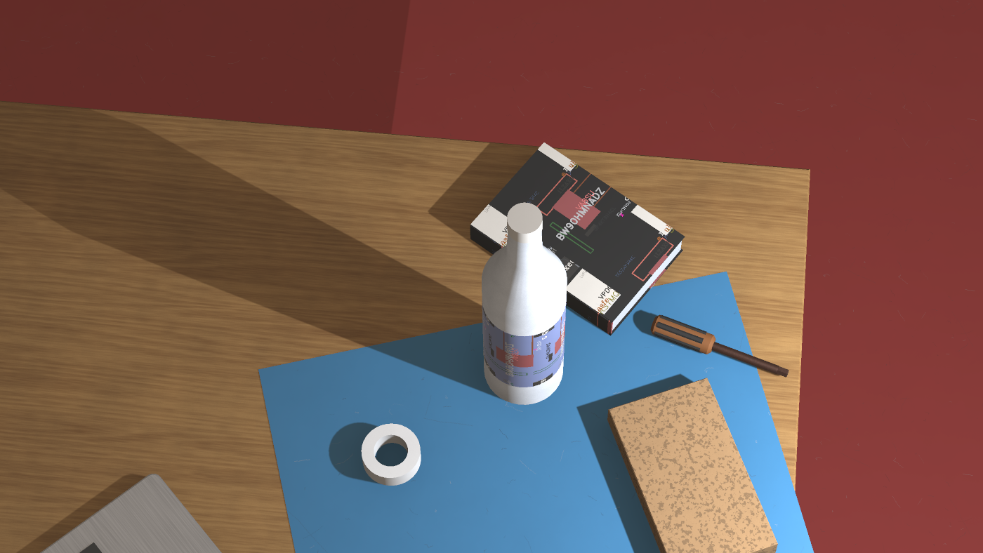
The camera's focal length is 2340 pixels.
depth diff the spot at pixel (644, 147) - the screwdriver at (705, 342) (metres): 1.08
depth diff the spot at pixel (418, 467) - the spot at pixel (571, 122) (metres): -1.14
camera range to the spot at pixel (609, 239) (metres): 2.27
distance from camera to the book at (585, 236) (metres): 2.28
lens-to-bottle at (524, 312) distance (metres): 2.06
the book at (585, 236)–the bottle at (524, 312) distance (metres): 0.24
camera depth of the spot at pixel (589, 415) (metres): 2.22
